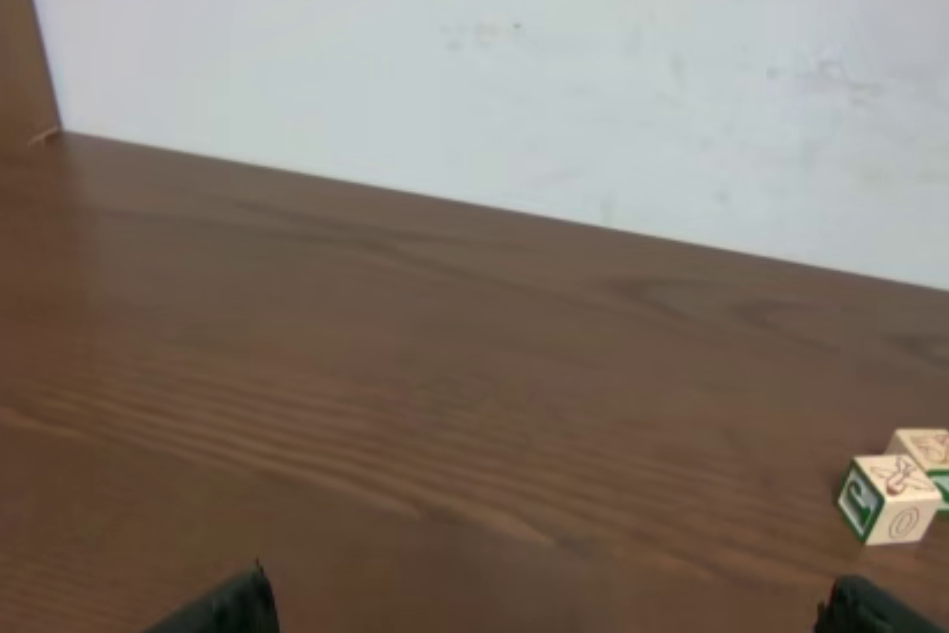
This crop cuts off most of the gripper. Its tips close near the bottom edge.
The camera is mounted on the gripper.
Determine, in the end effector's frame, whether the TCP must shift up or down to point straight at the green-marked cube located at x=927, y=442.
Down

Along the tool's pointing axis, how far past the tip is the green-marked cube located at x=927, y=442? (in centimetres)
23.7 centimetres

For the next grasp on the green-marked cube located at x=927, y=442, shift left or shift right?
Right

